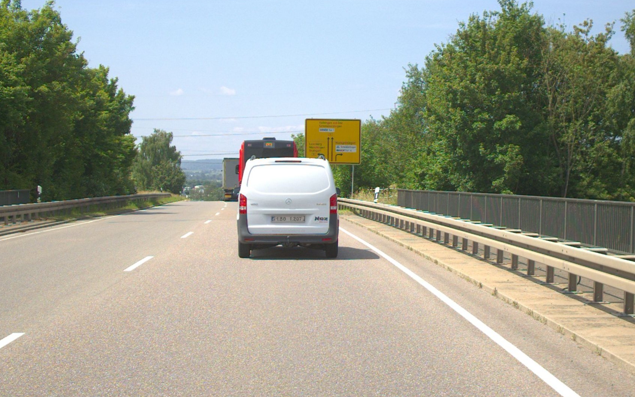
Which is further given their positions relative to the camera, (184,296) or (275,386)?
(184,296)

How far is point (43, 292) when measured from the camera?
16.8 meters

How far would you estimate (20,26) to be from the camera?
185 feet

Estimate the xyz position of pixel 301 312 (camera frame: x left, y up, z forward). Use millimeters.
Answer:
(174, -1260, 14266)

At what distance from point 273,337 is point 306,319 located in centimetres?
159

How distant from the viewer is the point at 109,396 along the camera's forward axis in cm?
888

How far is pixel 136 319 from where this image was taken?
534 inches

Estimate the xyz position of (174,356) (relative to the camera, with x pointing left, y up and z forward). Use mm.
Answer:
(1205, -1322, 10837)

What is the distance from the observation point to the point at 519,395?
8825mm

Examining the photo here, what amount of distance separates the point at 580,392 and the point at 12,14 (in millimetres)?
52887

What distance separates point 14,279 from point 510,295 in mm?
7714

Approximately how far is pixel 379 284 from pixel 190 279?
2980 millimetres

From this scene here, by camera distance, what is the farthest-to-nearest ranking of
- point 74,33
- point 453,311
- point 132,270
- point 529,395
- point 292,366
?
point 74,33, point 132,270, point 453,311, point 292,366, point 529,395

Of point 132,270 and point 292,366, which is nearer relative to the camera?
point 292,366

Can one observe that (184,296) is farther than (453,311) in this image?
Yes

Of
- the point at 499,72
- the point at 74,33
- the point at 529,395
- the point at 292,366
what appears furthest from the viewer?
the point at 74,33

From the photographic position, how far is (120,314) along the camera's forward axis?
46.4 feet

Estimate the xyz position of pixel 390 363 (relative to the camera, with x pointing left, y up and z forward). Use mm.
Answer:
(-595, -1330, 10420)

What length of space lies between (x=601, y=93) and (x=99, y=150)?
34325 millimetres

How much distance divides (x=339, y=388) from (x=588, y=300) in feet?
21.4

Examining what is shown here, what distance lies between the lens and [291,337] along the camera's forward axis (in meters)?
12.1

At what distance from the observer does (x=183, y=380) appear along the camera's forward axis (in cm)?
955

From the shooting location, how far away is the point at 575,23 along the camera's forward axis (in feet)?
178
